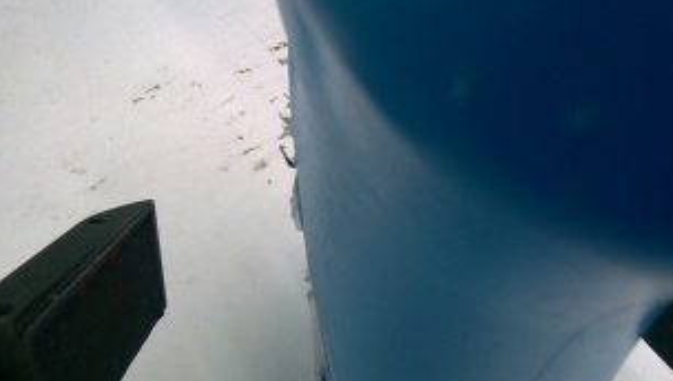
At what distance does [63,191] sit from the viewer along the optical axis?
0.657 feet

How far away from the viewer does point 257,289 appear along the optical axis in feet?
0.560

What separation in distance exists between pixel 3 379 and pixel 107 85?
212 millimetres

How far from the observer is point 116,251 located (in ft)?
0.259

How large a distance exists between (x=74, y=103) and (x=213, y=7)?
0.097 metres

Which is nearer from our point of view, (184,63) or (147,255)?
(147,255)

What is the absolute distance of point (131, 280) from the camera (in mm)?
84

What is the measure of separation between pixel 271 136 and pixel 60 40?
0.144 meters

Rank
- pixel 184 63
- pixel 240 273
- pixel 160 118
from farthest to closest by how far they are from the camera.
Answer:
pixel 184 63 > pixel 160 118 > pixel 240 273

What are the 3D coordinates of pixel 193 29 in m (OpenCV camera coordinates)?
(-0.079, -0.089, 0.267)

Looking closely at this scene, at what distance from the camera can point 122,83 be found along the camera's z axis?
24.1cm

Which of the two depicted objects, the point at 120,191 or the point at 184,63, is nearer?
the point at 120,191

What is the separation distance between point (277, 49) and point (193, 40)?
0.047 metres

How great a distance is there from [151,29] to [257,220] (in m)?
0.147

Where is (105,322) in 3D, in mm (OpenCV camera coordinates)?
(-36, 21, 75)

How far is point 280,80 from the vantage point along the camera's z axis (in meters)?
0.238

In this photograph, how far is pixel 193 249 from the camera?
181 mm

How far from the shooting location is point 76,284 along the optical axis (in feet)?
0.222

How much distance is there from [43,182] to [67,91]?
5.8 centimetres

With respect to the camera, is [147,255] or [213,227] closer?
[147,255]

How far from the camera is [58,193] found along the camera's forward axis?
0.654ft

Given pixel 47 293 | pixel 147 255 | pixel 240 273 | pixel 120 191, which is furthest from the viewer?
pixel 120 191

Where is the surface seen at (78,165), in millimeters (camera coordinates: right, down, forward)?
(-112, -11, 208)
